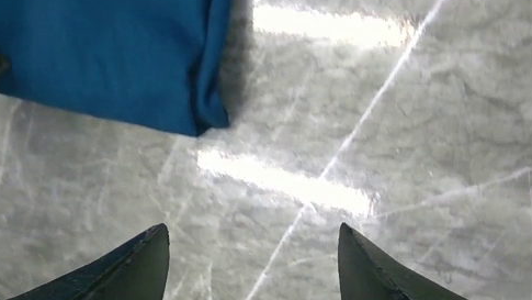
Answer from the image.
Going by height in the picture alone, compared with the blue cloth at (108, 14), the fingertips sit lower.
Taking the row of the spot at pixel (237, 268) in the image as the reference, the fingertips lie above it.
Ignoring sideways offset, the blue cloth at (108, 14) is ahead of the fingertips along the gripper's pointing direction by 0.187 meters.
